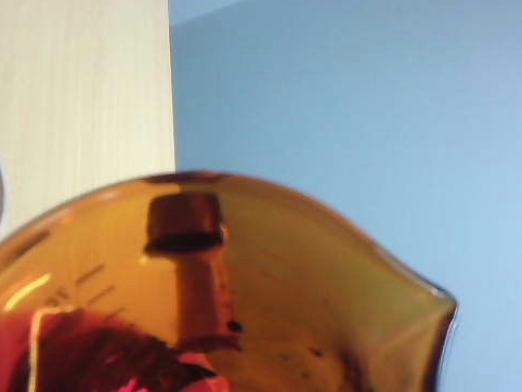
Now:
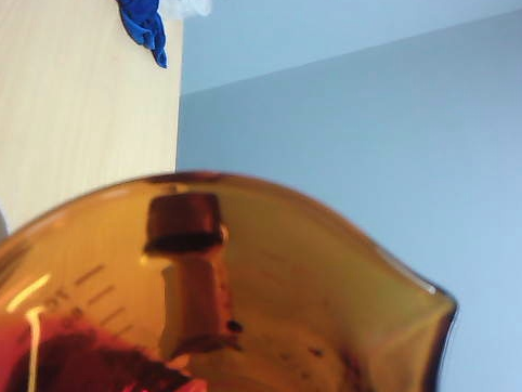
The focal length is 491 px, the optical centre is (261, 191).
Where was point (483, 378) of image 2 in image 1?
[491, 285]
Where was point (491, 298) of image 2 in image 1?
[498, 208]
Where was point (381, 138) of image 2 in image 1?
[382, 53]
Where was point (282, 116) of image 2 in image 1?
[278, 39]
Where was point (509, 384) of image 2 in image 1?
[517, 289]
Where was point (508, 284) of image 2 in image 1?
[515, 193]
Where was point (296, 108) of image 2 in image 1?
[292, 29]
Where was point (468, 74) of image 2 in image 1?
out of view
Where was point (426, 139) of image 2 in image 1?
[429, 51]
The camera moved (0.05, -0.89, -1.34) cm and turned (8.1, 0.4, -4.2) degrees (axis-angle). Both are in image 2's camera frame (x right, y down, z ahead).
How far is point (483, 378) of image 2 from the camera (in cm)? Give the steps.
Same point in image 1: (491, 285)
Lens distortion: small
Corrected for the turn = (491, 285) rotated by (-8.1, -0.4, 4.2) degrees = (486, 376)
Shift in x = 486 - 483 = 3 px, too small to triangulate
Estimated depth ≈ 142.0 cm
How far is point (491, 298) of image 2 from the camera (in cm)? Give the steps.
Same point in image 1: (498, 208)
Lens distortion: small
Corrected for the turn = (498, 208) rotated by (-8.1, -0.4, 4.2) degrees = (493, 296)
Shift in x = 493 - 491 = 2 px, too small to triangulate
Estimated depth ≈ 151.9 cm
